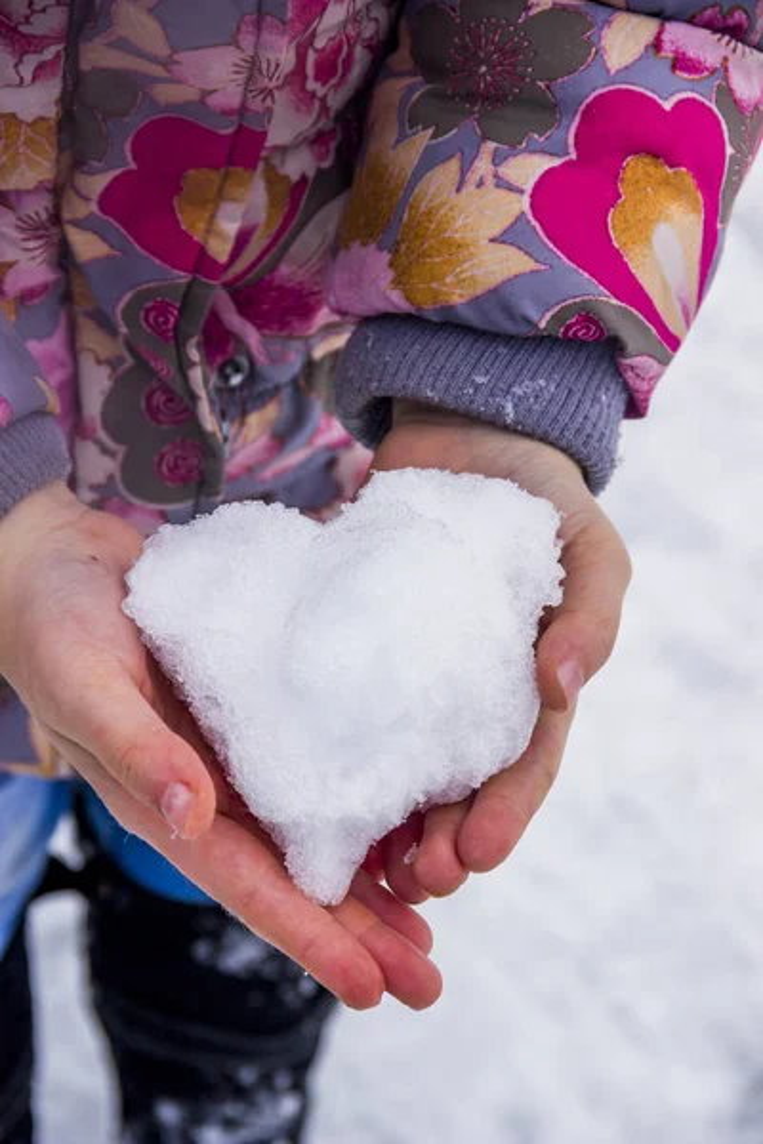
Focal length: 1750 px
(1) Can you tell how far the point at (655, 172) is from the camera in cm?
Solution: Close to 43.3 centimetres.
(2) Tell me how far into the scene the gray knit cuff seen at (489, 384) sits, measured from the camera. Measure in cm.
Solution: Roughly 43.5 centimetres from the viewpoint.
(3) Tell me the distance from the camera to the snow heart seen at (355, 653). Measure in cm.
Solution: It's roughly 39.6 centimetres from the lens.
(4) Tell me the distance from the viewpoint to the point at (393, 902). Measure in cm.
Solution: Looks like 38.7 centimetres.
